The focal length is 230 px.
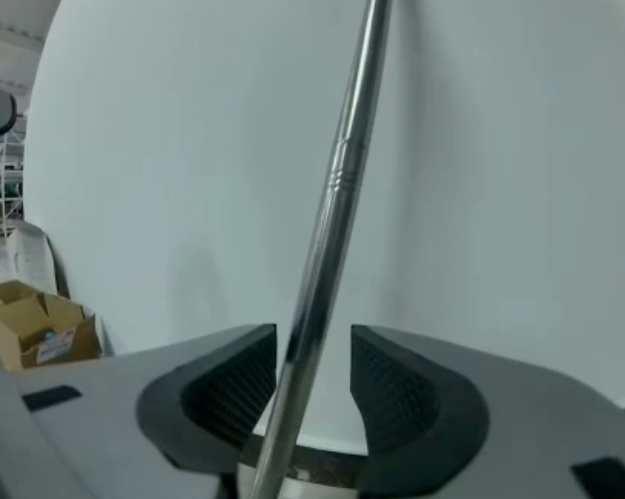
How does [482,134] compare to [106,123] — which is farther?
[106,123]

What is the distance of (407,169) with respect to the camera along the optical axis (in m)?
0.18

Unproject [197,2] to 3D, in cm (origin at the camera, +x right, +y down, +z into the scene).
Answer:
(-16.0, -32.0, 18.2)

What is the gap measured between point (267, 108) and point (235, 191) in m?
0.09

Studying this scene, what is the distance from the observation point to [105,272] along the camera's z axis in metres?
0.32

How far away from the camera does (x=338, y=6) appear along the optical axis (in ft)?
0.51

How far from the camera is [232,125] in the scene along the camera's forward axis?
0.21 m

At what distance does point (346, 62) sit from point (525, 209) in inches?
8.56

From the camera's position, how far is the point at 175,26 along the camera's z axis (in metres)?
0.20

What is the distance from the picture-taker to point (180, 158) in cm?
23.4

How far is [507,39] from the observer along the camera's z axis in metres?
0.12

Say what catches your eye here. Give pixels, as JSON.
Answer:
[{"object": "metal handle", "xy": [346, 146]}]

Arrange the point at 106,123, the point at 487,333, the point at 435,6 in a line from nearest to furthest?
1. the point at 435,6
2. the point at 487,333
3. the point at 106,123

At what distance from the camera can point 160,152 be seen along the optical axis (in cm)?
24.0

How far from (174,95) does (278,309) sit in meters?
0.28

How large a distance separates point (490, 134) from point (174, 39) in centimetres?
39.1

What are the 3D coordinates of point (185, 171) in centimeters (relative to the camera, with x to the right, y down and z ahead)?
(-14.8, -8.5, 23.7)

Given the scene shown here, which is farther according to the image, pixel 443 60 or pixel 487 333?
pixel 487 333
